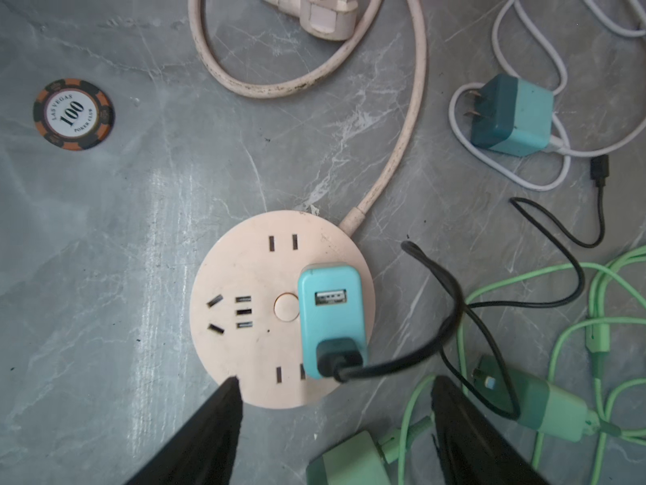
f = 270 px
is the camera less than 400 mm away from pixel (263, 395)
yes
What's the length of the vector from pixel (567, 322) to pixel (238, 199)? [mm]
259 mm
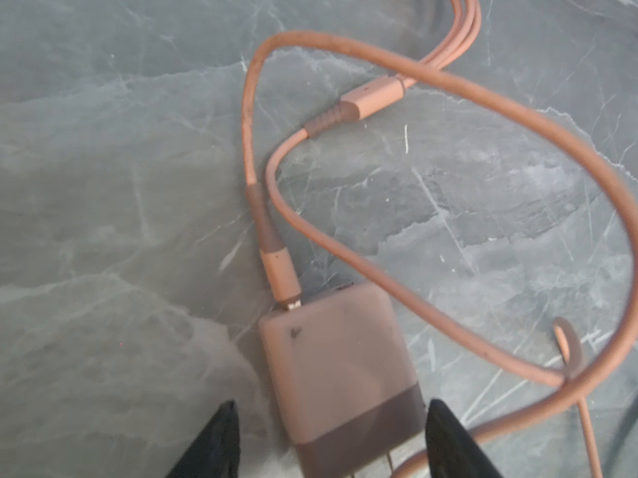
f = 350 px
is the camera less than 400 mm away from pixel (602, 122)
yes
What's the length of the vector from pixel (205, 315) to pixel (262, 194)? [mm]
43 mm
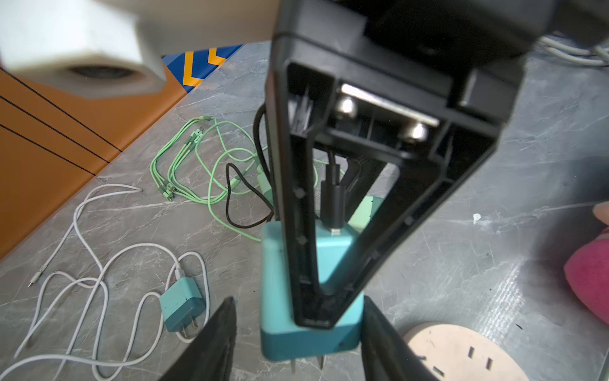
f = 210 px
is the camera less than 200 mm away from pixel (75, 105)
no
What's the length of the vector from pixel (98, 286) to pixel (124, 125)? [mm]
326 mm
